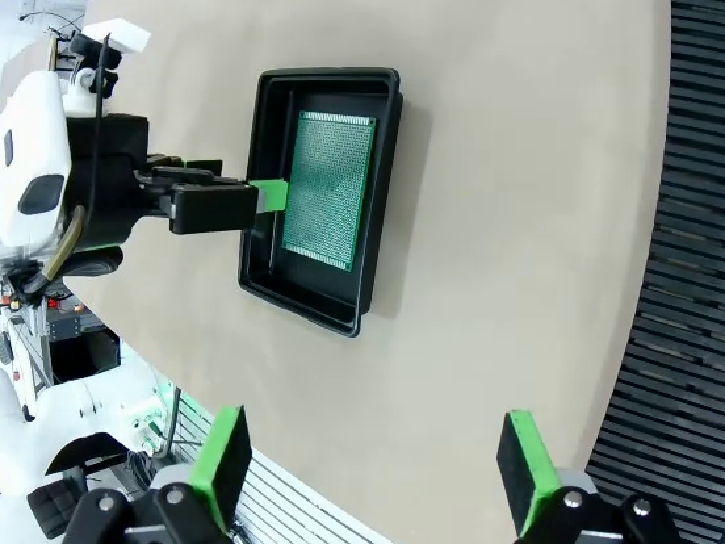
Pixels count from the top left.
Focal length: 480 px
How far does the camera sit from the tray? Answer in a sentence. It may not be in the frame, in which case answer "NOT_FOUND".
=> In this image, the depth of the tray is roughly 0.392m.
